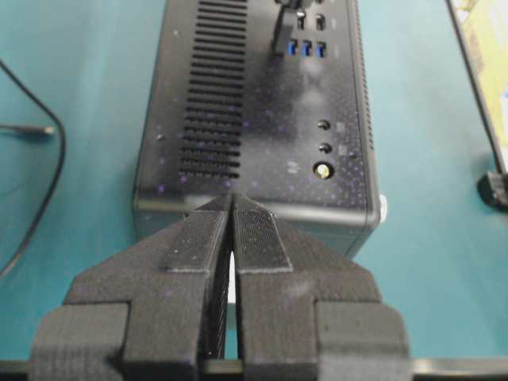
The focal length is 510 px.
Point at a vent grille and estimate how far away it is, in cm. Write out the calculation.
Pixel: (214, 114)
Edge pixels: (188, 86), (242, 90)
Span in the image = sqrt((242 - 188)^2 + (90 - 86)^2) = 54 px
Real span ≈ 2.8 cm
Distance from the camera = focal length * real span / span in the image = 510 * 2.8 / 54 = 26.4 cm
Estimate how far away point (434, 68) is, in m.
0.589
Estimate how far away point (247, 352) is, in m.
0.074
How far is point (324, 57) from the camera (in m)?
0.287
